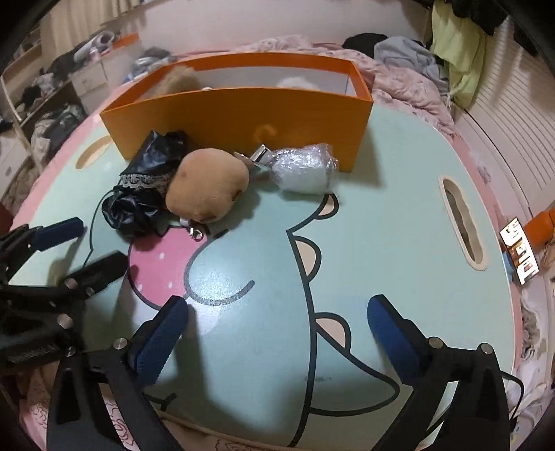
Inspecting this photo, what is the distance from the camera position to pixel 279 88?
107mm

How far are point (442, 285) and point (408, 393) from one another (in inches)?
2.97

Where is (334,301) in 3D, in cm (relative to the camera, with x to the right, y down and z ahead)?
(3.2, 3.6, 11.1)

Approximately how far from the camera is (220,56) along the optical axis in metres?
0.178

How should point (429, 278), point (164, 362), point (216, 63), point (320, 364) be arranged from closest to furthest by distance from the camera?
1. point (164, 362)
2. point (320, 364)
3. point (429, 278)
4. point (216, 63)

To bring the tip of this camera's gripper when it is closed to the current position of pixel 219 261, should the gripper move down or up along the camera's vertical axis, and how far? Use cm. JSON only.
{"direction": "up", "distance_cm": 2.1}

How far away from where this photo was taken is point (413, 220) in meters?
0.138

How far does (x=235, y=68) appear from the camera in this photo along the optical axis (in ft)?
0.629

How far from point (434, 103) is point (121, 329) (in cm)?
96.3

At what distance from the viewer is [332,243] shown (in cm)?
12.9

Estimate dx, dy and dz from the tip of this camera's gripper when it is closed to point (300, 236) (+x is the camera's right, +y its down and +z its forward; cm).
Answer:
(1.4, -3.6, 0.3)

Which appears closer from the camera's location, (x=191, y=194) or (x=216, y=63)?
(x=191, y=194)

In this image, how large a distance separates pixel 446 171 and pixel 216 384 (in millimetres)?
273

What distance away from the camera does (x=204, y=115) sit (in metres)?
0.130

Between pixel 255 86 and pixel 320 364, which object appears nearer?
pixel 320 364

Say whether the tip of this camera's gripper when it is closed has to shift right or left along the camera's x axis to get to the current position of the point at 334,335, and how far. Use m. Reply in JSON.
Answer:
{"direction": "right", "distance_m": 0.030}

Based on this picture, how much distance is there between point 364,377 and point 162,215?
168 millimetres

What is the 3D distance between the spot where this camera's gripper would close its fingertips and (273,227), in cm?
4.3

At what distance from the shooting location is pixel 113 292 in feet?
0.364

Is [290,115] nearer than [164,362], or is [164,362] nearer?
[164,362]

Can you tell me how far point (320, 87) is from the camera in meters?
0.200

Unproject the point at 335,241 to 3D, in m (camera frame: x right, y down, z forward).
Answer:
(0.037, 0.004, 0.130)

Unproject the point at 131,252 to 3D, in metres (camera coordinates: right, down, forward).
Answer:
(-0.103, 0.012, 0.127)

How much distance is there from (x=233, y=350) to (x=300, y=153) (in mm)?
123

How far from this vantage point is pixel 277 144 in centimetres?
14.8

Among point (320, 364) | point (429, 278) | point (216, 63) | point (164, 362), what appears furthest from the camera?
point (216, 63)

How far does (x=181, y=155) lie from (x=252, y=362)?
136 millimetres
